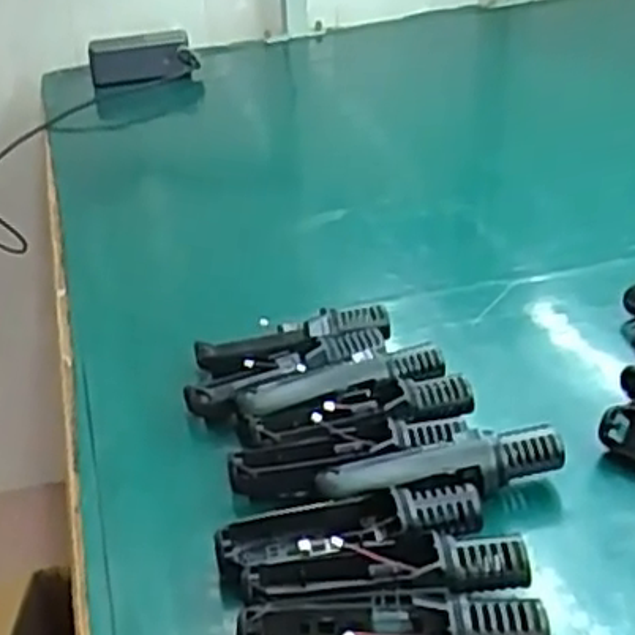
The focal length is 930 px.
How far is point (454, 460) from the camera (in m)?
0.446
